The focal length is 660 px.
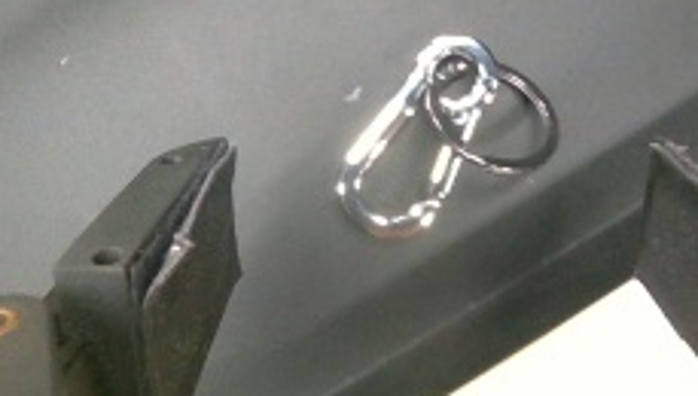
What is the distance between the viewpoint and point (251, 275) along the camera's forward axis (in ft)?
0.50

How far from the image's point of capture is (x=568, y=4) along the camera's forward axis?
14.9 cm

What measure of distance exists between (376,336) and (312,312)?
1.6cm

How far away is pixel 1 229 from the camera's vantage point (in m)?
0.15

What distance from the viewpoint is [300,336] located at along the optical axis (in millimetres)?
154

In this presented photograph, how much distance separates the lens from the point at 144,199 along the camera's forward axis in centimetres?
8.4

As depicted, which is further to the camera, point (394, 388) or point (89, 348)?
point (394, 388)

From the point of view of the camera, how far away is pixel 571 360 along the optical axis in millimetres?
157

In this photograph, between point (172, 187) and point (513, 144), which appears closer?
point (172, 187)

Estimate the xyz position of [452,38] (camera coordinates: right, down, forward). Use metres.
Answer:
(0.024, -0.037, 0.149)

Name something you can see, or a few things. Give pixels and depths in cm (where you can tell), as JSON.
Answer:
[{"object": "dark ring", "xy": [501, 123]}, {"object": "black oval tray", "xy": [35, 4], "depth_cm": 14.6}]

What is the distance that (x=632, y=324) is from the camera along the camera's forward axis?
0.515 ft

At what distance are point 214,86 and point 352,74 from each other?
3.1 cm

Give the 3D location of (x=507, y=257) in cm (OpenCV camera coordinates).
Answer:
(3.7, 1.4, 15.4)

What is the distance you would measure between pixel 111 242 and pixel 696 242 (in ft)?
0.24

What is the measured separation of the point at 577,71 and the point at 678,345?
0.07 m

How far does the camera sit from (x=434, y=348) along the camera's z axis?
155mm
